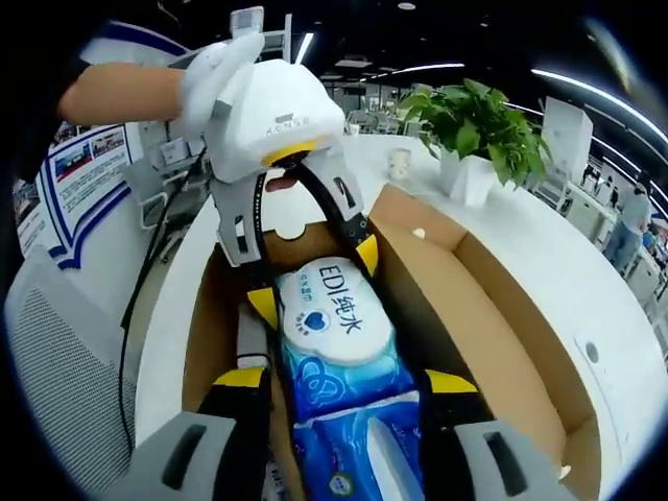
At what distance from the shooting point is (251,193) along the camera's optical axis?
13.1cm

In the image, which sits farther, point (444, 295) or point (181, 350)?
point (181, 350)

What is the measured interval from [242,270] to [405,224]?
0.564 feet

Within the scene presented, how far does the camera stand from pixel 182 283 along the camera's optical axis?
0.861ft

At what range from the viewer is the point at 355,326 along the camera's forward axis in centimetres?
14.7

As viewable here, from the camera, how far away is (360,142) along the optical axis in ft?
3.431

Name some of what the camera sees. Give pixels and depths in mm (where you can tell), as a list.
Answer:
- pack (334,329): 145 mm
- white cup (399,161): 535 mm
- box (491,303)
- potted plant (475,125): 306 mm

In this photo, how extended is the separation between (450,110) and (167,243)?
2158mm

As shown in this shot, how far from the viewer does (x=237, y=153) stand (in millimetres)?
75

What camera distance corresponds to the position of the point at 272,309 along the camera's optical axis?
0.164 metres

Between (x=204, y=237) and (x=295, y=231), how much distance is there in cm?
18.5

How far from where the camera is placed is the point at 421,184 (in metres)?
0.550

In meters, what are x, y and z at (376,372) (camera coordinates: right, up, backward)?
(0.020, -0.066, -0.131)

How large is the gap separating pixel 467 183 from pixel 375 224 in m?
0.380

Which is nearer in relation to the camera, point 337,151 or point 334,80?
point 337,151

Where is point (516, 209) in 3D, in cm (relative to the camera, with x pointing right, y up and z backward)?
(50.4, 17.8, -48.8)

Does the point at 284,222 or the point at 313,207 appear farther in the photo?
the point at 313,207

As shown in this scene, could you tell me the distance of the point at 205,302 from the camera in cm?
13.8
